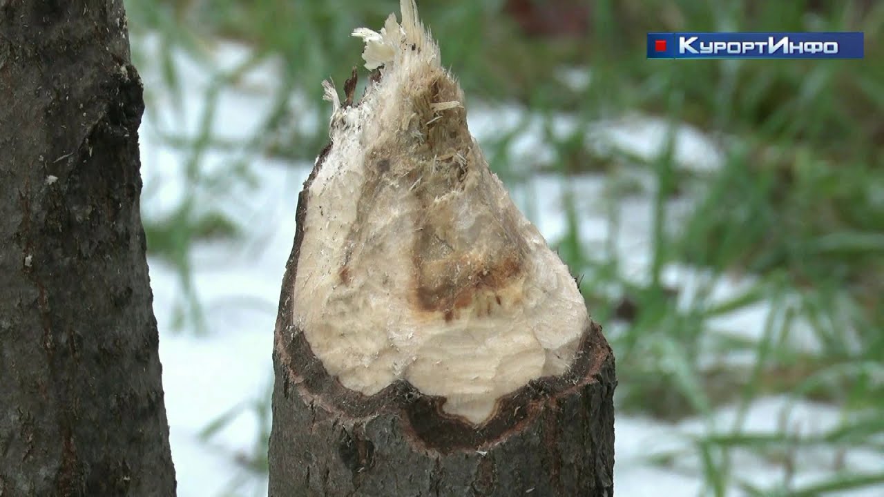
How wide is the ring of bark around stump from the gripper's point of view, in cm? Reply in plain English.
The ring of bark around stump is approximately 15.0 cm in width.
